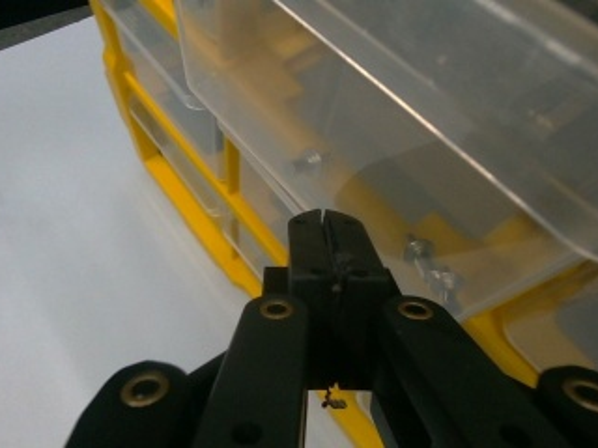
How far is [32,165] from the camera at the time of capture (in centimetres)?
36.1

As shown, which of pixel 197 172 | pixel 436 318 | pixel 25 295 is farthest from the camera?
pixel 25 295

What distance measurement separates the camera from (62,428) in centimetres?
27.0

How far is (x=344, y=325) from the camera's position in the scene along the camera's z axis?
8.2 cm

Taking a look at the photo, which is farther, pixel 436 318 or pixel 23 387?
pixel 23 387

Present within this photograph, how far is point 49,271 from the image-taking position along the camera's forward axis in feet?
1.042

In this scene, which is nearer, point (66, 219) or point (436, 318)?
point (436, 318)

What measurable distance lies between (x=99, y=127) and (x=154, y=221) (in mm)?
121

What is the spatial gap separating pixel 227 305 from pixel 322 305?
253 mm

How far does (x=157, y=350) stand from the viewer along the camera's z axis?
301 mm

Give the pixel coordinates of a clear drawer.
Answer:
[483,140]

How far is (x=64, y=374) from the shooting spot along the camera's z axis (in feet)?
0.935

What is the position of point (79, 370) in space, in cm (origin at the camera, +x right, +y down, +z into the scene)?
(-16.0, 10.7, 28.7)

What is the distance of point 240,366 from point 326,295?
0.092 ft

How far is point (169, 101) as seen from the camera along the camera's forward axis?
0.792 ft

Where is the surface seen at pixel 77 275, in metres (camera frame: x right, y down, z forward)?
(-0.179, 0.042, 0.319)

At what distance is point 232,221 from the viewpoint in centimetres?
24.8

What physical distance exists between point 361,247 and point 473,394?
0.138 ft
